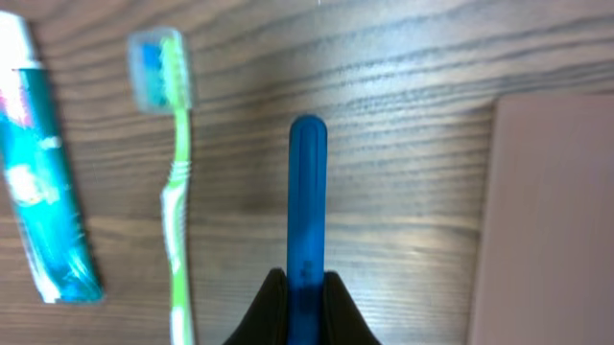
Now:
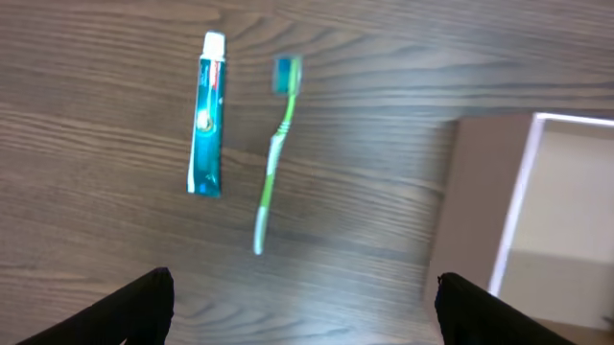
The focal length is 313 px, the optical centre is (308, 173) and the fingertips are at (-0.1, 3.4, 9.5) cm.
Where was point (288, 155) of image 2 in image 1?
[204, 213]
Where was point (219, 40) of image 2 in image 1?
[10, 27]
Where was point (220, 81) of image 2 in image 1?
[37, 107]
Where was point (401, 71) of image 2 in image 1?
[378, 29]
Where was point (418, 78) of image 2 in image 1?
[411, 36]
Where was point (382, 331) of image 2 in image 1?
out of view
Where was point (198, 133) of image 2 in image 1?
[22, 210]
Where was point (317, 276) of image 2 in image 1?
out of view
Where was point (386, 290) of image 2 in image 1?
out of view
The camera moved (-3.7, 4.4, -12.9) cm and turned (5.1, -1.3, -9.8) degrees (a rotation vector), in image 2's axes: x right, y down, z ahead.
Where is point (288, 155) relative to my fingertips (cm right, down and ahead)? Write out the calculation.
Match in image 1: (204, 213)
Lens distortion: small
With the camera's turn undone = (204, 213) rotated by (-5.1, 1.3, 9.8) degrees = (203, 223)
Parallax in x = 203 − 288 = -85 px
Pixels from centre = 203 − 308 = -105 px
Depth = (focal length × move right − pixels from centre × move ahead) / parallax = (313 × (-3.7) − (-105) × (-12.9)) / (-85) = (-1158.1 − 1354.5) / (-85) = -2512.6 / (-85) = 29.6 cm
Right of the camera = (x − centre x) × depth / focal length = (288 − 308) × 29.6 / 313 = -1.9 cm
Down from the camera = (y − centre y) × depth / focal length = (155 − 173) × 29.6 / 313 = -1.7 cm
From the fingertips = (right, down, depth) − fingertips = (-1.9, -1.7, 29.6) − (-0.1, 3.4, 9.5) = (-1.8, -5.1, 20.1) cm
Between the fingers? no
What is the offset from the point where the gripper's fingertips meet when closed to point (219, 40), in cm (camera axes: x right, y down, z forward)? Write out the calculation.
Match in image 1: (10, 27)
Lens distortion: small
With the camera's turn undone = (10, 27) rotated by (-5.1, 1.3, 9.8) degrees = (60, 18)
Parallax in x = 60 − 219 = -159 px
Pixels from centre = 60 − 308 = -248 px
Depth = (focal length × move right − pixels from centre × move ahead) / parallax = (313 × (-3.7) − (-248) × (-12.9)) / (-159) = (-1158.1 − 3199.2) / (-159) = -4357.3 / (-159) = 27.4 cm
Right of the camera = (x − centre x) × depth / focal length = (219 − 308) × 27.4 / 313 = -7.8 cm
Down from the camera = (y − centre y) × depth / focal length = (40 − 173) × 27.4 / 313 = -11.6 cm
From the fingertips = (right, down, depth) − fingertips = (-7.8, -11.6, 27.4) − (-0.1, 3.4, 9.5) = (-7.7, -15.0, 17.9) cm
Between the fingers? no
